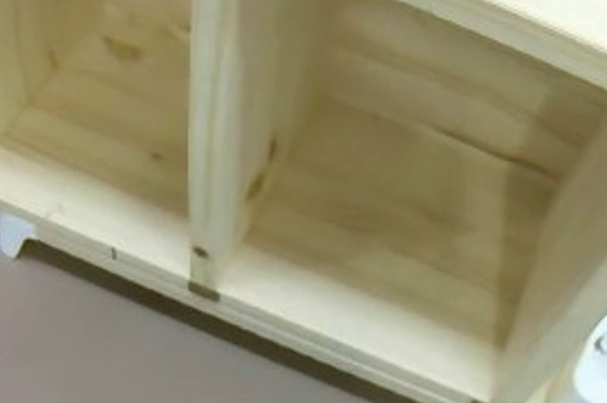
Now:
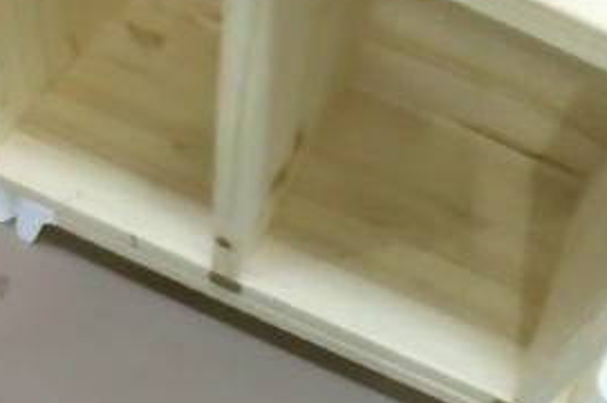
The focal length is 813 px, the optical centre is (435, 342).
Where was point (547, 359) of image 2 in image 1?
[521, 358]
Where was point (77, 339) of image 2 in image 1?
[61, 350]
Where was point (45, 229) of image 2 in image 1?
[28, 244]
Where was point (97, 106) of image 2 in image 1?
[76, 120]
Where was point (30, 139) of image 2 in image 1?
[11, 154]
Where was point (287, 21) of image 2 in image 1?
[255, 31]
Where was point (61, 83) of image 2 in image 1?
[41, 98]
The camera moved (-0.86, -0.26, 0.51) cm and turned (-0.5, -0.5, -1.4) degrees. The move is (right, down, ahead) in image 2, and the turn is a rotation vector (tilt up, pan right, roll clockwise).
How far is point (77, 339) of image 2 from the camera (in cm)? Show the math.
In image 1: (61, 350)
Lens distortion: too large to triangulate
Estimated depth ≈ 50.1 cm
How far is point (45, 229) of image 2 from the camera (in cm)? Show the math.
In image 1: (28, 244)
Lens distortion: too large to triangulate
Estimated depth ≈ 52.5 cm
